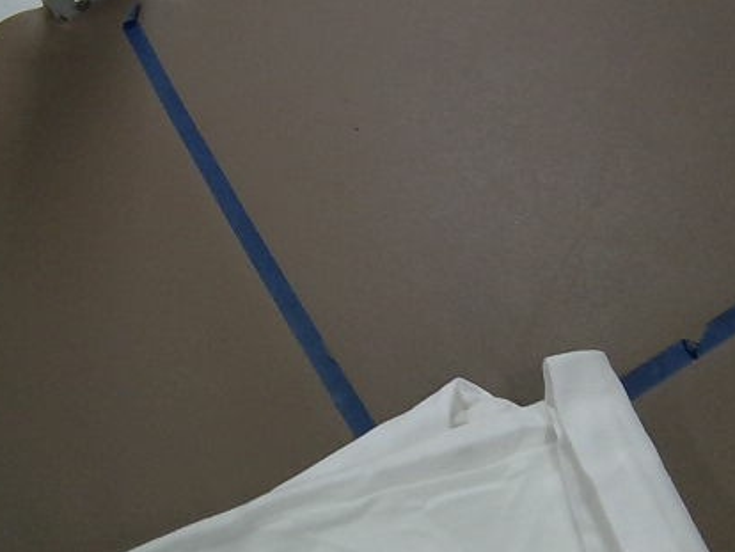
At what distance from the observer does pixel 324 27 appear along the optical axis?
0.456 meters

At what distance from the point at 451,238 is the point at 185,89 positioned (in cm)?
18.6

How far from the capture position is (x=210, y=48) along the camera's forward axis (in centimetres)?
47.0

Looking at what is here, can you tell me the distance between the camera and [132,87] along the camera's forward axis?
18.49 inches

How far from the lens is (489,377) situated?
329mm

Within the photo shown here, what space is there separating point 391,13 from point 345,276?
0.163 meters

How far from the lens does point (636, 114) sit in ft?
1.232

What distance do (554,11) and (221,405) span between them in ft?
0.842

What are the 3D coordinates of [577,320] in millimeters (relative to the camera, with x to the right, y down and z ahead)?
(86, 18, 332)

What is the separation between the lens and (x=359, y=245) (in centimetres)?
37.8

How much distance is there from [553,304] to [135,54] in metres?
0.290

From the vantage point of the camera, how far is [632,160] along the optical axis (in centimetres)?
36.4

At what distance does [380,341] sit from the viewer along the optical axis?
351mm

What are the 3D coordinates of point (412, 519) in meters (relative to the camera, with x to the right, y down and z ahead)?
(0.017, 0.090, 0.300)

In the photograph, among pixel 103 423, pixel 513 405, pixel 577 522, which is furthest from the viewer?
pixel 103 423

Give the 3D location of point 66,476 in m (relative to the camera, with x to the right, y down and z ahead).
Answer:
(-0.130, 0.087, 0.357)

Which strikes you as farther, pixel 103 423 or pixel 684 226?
pixel 103 423

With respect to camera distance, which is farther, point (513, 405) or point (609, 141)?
point (609, 141)

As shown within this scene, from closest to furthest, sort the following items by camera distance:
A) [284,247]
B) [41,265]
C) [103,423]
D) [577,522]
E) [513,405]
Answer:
[577,522] → [513,405] → [103,423] → [284,247] → [41,265]

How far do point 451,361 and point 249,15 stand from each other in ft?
0.825

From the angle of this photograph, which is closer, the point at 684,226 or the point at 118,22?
the point at 684,226

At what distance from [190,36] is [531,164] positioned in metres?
0.221

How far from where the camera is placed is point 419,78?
0.420 metres
